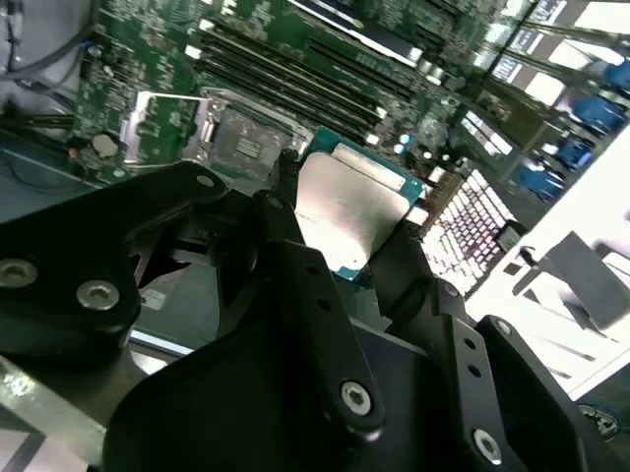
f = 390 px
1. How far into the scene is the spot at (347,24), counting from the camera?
21.9 centimeters
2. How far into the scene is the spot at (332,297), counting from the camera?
8.1 centimeters
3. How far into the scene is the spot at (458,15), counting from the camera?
27.3 centimeters
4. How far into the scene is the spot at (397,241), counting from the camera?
14.6 centimeters
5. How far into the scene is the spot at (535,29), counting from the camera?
27.1 centimeters
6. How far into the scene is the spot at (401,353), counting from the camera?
8.6 centimeters
